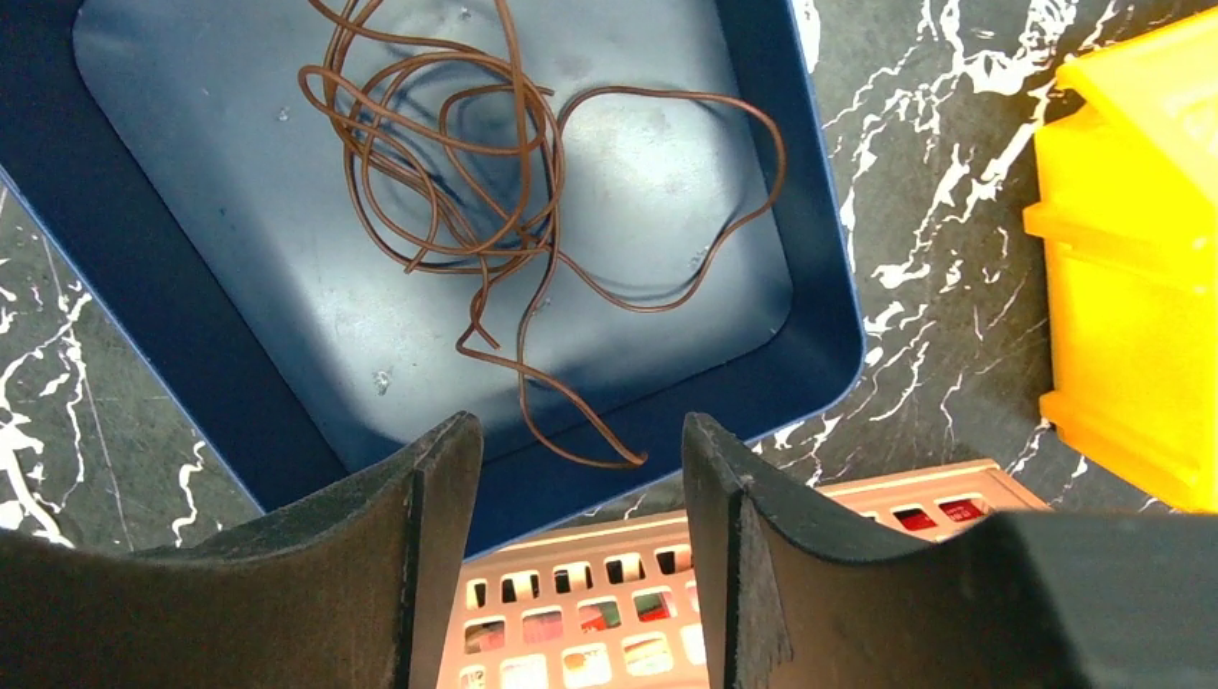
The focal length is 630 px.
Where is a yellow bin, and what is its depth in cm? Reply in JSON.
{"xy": [1122, 216], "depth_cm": 20.0}
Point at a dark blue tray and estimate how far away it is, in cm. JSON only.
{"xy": [171, 171], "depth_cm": 18.9}
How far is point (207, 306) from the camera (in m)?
0.19
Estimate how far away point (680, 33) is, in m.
0.20
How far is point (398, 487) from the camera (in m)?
0.09
